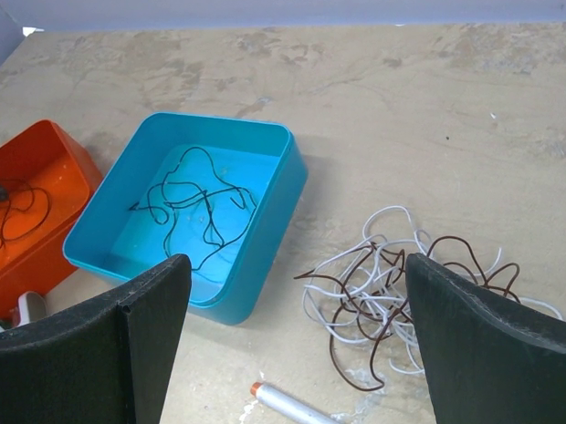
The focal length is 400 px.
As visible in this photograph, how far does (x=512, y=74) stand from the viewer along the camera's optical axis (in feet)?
1.325

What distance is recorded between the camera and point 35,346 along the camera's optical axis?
6.5 centimetres

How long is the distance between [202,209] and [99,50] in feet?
1.358

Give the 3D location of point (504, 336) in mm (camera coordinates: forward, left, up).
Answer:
(75, -44, -25)

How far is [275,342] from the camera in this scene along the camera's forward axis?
334mm

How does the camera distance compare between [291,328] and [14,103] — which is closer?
[291,328]

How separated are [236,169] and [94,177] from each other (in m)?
0.161

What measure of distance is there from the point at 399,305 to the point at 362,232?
0.245ft

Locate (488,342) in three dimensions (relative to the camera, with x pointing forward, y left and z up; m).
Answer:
(0.081, -0.044, -0.028)

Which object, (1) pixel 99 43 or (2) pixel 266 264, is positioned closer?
(2) pixel 266 264

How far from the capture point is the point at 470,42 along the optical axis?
0.444 metres

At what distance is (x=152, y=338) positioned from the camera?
112 mm

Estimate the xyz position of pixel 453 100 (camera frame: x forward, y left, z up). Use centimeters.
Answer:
(40.8, -17.9, 11.7)

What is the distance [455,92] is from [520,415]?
1.331ft

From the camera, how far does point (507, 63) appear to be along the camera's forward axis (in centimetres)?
41.4

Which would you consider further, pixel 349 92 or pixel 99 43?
pixel 99 43

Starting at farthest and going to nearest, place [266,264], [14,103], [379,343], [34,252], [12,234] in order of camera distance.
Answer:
[14,103], [12,234], [34,252], [266,264], [379,343]

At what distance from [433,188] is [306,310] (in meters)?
0.163

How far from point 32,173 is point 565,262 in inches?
23.99

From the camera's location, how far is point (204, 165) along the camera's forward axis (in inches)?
18.03

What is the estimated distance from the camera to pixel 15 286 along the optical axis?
0.405 meters

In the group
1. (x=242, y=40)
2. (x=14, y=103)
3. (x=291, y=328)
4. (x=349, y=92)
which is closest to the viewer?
(x=291, y=328)

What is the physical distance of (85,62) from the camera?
2.169ft
